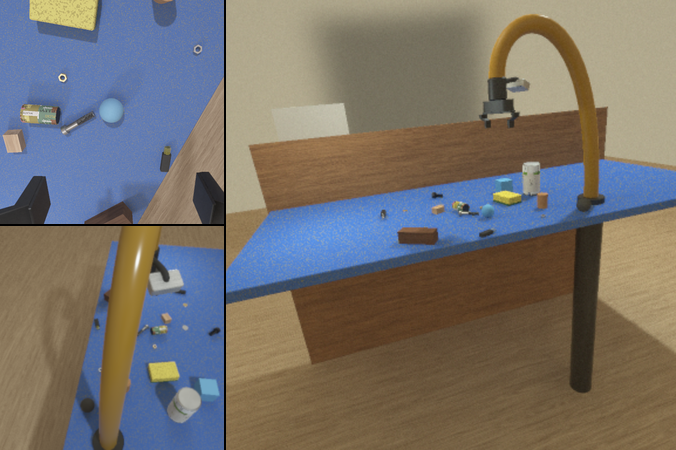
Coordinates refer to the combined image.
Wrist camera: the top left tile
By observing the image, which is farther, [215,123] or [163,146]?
[215,123]

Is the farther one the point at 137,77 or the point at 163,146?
the point at 163,146

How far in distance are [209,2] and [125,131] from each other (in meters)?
0.257

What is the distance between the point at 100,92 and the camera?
1.311 ft

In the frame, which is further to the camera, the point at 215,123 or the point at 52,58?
the point at 215,123

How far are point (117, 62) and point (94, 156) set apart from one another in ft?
0.637

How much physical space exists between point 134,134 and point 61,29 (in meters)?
0.226

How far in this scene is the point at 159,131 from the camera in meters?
0.426

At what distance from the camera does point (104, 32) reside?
1.184 feet

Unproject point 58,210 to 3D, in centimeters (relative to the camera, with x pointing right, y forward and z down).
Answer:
(-12.2, 50.7, 22.3)

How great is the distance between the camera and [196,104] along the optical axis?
0.404 metres

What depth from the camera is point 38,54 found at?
0.377m

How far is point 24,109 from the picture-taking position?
1.264 feet

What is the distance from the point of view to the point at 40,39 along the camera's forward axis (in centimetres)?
36.8

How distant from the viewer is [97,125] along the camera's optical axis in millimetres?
425

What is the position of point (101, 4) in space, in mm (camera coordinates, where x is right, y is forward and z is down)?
(-17, 346, -166)

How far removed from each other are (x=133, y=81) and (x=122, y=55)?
0.155 ft
